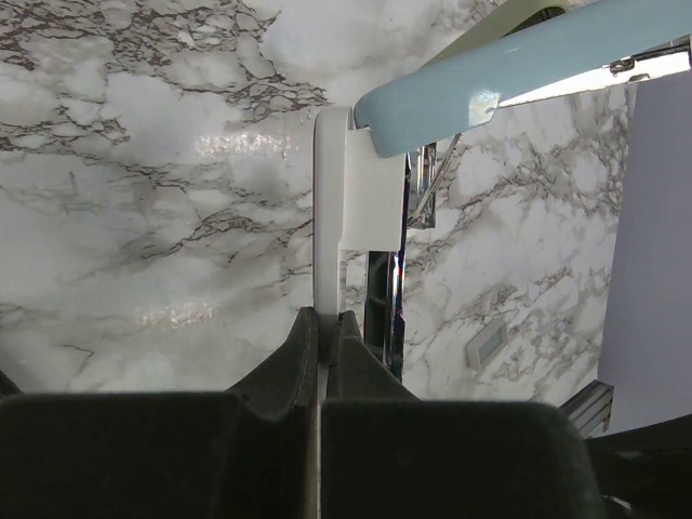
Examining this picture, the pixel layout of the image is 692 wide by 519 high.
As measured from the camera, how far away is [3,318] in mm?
178

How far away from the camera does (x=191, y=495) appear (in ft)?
0.102

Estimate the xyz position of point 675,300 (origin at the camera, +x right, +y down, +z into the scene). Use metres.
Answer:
(0.496, 0.054, 0.636)

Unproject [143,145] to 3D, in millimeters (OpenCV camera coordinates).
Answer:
(-98, -57, 201)

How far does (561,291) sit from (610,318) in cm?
23.7

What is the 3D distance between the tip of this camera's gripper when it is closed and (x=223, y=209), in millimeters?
115

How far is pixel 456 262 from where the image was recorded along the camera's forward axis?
1.256 feet

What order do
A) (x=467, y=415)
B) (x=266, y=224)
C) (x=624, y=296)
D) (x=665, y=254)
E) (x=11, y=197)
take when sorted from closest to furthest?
1. (x=467, y=415)
2. (x=11, y=197)
3. (x=266, y=224)
4. (x=665, y=254)
5. (x=624, y=296)

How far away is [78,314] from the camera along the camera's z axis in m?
0.195

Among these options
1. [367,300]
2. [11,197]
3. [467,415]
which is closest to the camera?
[467,415]

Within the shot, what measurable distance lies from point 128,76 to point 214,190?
0.065 m

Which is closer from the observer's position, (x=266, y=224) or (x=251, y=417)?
(x=251, y=417)

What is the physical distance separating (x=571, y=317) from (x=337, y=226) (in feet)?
1.822

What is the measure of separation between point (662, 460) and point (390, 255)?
0.650 feet

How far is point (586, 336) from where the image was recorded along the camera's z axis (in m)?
0.635

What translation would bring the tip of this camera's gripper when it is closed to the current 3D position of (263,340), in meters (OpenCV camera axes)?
(-0.047, 0.028, 0.114)

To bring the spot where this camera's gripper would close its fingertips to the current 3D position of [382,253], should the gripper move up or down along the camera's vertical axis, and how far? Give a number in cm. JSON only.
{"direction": "up", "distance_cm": 2.2}

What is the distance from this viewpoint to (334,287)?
135 millimetres

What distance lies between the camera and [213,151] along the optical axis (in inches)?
8.80

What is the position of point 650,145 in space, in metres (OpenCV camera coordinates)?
(0.452, -0.179, 0.628)

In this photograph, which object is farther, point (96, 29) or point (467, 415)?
point (96, 29)

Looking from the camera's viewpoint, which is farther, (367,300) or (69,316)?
(69,316)

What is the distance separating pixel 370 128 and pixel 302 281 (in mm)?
166

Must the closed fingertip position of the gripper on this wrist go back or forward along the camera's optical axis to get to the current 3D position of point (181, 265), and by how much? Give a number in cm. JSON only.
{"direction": "forward", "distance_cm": 7.4}

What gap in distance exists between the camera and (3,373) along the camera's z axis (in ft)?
0.544

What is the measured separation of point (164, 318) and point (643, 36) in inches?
8.84

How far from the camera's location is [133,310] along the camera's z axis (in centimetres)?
21.1
